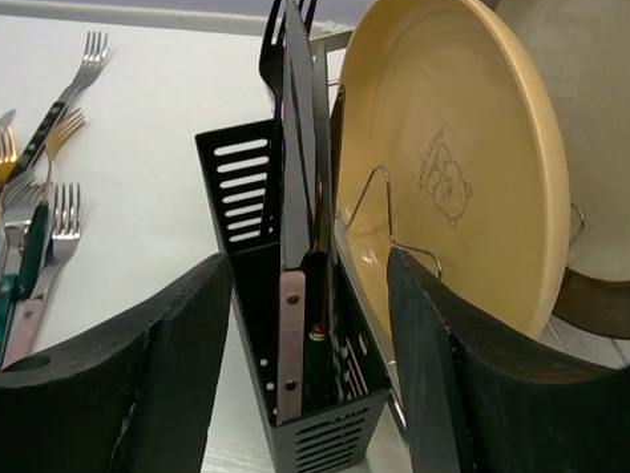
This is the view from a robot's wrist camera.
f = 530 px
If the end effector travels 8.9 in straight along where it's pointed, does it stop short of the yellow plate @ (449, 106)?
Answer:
Nope.
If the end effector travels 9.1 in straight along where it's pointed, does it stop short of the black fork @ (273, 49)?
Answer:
Nope.
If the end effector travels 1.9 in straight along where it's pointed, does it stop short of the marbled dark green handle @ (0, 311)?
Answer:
Yep.
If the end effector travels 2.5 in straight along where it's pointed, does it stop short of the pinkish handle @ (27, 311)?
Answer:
Yep.
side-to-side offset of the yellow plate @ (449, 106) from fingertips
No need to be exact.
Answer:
It comes to 0.07 m to the right.
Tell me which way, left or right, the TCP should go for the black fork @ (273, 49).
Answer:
It's left for the black fork @ (273, 49).
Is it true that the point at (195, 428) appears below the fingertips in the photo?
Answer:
Yep.
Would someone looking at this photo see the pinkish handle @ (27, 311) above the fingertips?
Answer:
Nope.
